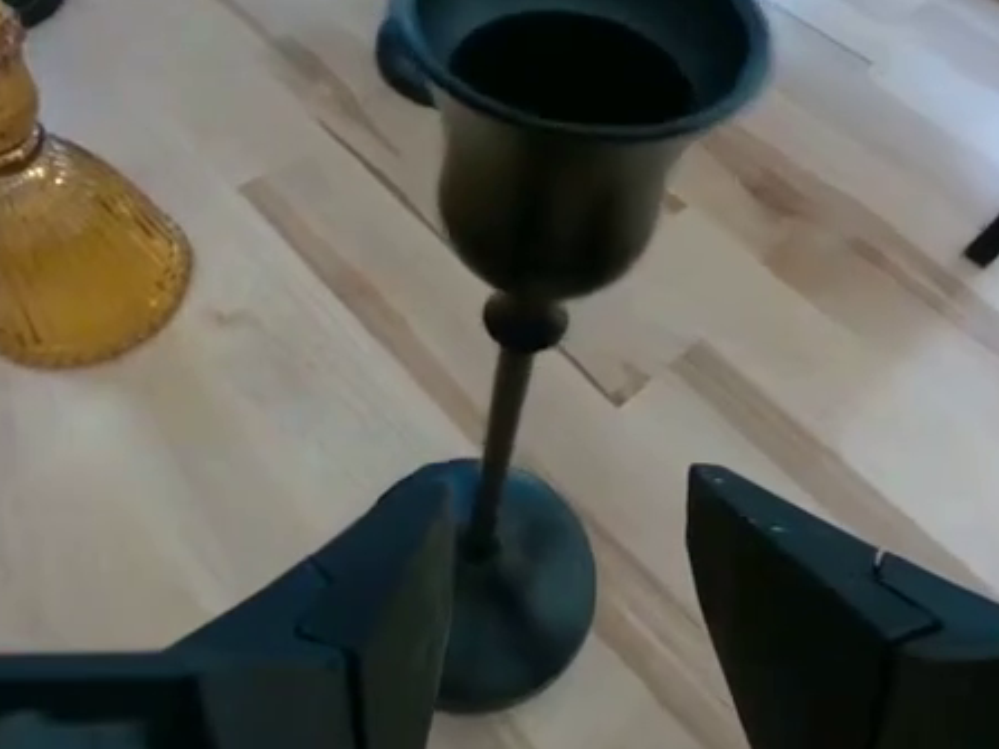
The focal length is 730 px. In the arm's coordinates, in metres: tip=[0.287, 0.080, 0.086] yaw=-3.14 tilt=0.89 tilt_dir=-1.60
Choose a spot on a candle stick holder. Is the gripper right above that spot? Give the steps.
Candle stick holder: at (577, 77)
Spot straight below the gripper: (543, 630)
Error right in the image ≈ -0.006 m (measured parallel to the ground, though from here the point appears right of the landing spot)
Error up in the image ≈ 0.027 m
Image right, in the arm's axes = (cos(yaw), sin(yaw)) = (cos(-3.14), sin(-3.14)) = (-1.000, -0.002)
Image up, in the arm's axes = (-sin(yaw), cos(yaw)) = (0.002, -1.000)
Move = error right × image right + error up × image up = -0.006 × (-1.000, -0.002) + 0.027 × (0.002, -1.000) = (0.006, -0.027) m
Goal = tip + move = (0.287, 0.080) + (0.006, -0.027) = (0.293, 0.053) m
Distance to move = √(0.006² + (-0.027)²) = 0.028 m
Lined up (within 0.02 m)? 0.028 ≥ 0.02, so no
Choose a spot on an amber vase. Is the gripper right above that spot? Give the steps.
Amber vase: at (70, 251)
Spot straight below the gripper: (543, 630)
Error right in the image ≈ -0.137 m
Error up in the image ≈ 0.099 m
Image right, in the arm's axes = (cos(yaw), sin(yaw)) = (cos(-3.14), sin(-3.14)) = (-1.000, -0.002)
Image up, in the arm's axes = (-sin(yaw), cos(yaw)) = (0.002, -1.000)
Move = error right × image right + error up × image up = -0.137 × (-1.000, -0.002) + 0.099 × (0.002, -1.000) = (0.137, -0.099) m
Goal = tip + move = (0.287, 0.080) + (0.137, -0.099) = (0.424, -0.019) m
Distance to move = √(0.137² + (-0.099)²) = 0.169 m
Lined up (within 0.02 m)? 0.169 ≥ 0.02, so no
